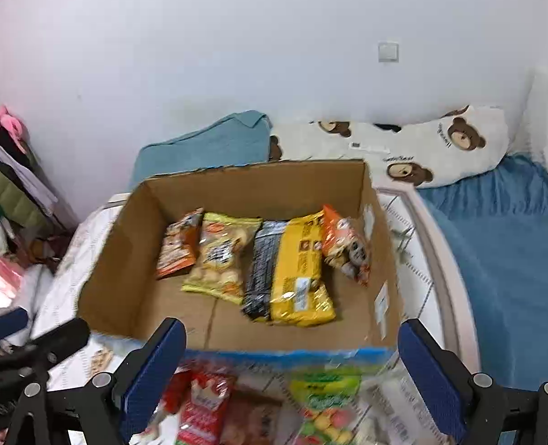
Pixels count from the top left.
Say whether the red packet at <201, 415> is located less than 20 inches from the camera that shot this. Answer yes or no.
yes
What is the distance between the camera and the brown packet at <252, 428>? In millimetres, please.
It's about 245 millimetres away.
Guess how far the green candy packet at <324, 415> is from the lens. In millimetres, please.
I'd estimate 243 millimetres.
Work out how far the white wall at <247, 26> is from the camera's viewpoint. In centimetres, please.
Estimated at 86.0 centimetres.
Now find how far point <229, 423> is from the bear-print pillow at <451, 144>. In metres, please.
Around 1.059 metres.
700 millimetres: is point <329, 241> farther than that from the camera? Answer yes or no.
no
